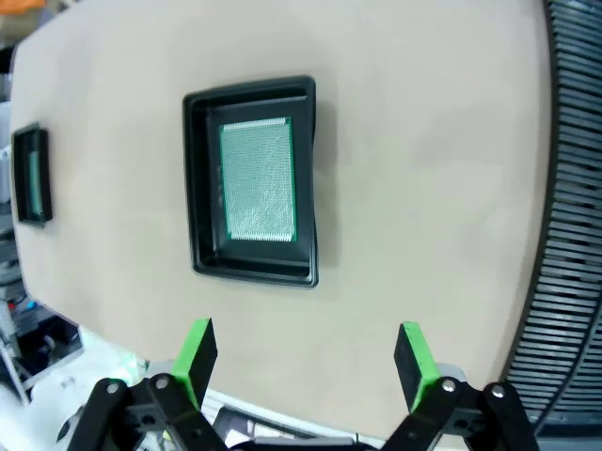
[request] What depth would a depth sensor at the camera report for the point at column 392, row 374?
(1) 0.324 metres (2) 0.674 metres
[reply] (1)
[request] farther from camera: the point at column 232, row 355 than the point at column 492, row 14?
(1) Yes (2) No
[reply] (1)
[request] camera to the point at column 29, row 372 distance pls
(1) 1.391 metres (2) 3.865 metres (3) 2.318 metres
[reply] (1)
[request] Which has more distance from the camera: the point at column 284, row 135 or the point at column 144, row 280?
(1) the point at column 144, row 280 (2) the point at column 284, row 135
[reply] (1)
